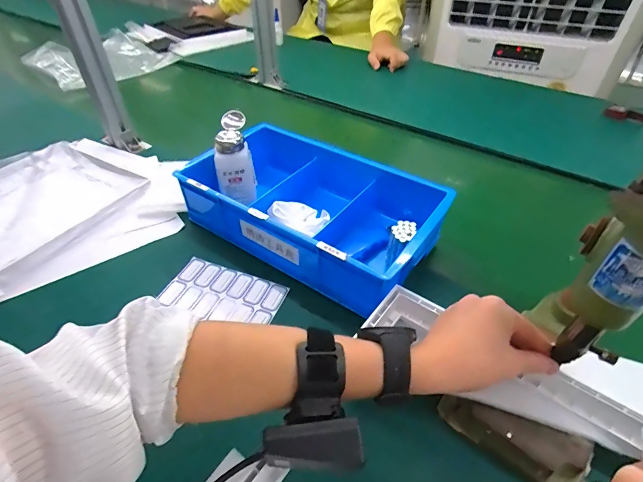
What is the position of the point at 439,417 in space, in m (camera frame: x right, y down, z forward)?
(0.117, 0.175, 0.365)

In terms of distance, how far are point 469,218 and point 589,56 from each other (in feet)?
1.75

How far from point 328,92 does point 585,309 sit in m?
0.90

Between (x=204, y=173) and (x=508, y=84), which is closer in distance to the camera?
(x=204, y=173)

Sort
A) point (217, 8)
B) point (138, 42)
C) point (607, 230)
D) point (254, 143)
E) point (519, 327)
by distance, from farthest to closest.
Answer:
point (217, 8), point (138, 42), point (254, 143), point (519, 327), point (607, 230)

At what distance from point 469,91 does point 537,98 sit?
0.620 feet

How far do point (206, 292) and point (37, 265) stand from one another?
242 mm

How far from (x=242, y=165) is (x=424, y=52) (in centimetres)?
94.0

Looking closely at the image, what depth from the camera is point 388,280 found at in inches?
15.30

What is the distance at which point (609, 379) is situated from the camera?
36.2cm

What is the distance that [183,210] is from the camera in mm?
589

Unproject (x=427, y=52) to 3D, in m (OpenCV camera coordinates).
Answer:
(0.339, -0.603, 1.181)

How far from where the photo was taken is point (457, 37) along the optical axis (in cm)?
115.2

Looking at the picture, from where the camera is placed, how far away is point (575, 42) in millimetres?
1033

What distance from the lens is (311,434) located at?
0.26 m

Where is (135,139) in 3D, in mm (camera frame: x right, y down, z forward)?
(-372, -204, 742)

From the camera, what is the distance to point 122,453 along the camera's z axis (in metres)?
0.21

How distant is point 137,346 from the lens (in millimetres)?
233

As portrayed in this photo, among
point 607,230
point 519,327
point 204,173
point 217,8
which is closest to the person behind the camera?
point 607,230

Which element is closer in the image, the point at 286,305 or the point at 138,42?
the point at 286,305

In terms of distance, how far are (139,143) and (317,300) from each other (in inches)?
21.11

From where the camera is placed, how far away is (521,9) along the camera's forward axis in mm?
1059

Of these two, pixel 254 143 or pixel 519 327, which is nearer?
pixel 519 327
